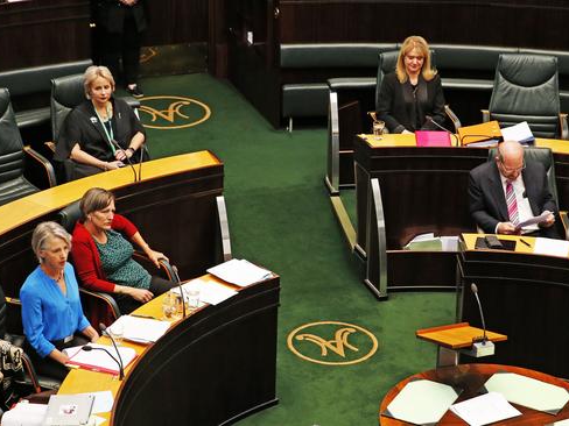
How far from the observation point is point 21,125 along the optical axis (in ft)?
57.1

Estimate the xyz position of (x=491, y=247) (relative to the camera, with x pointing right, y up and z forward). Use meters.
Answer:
(1.19, -0.20, 13.39)

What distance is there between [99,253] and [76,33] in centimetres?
605

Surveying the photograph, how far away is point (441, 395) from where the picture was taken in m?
11.2

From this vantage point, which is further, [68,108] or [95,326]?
[68,108]

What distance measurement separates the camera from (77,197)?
13.7 metres

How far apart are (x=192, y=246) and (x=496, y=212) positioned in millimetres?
1959

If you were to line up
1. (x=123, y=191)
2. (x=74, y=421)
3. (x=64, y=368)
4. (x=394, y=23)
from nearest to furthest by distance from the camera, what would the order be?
(x=74, y=421) → (x=64, y=368) → (x=123, y=191) → (x=394, y=23)

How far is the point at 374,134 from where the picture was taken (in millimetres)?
16338

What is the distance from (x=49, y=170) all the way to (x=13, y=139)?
1.82 feet

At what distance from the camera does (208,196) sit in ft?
48.8

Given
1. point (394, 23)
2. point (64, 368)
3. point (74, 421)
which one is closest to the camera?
point (74, 421)

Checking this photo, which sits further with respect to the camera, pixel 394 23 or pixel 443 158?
pixel 394 23

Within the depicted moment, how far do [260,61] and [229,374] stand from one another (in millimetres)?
8870

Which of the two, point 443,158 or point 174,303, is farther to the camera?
point 443,158

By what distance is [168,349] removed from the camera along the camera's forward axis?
455 inches

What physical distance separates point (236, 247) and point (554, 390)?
572cm

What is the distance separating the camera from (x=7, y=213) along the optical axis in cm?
1301

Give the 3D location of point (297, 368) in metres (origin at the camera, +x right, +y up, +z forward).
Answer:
(0.08, -0.93, 13.94)

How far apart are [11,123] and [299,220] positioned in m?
2.71

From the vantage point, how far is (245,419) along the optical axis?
12917 mm

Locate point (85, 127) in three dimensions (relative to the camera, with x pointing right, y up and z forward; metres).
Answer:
(-1.34, 0.58, 15.64)

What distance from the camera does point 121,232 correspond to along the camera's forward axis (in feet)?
45.3
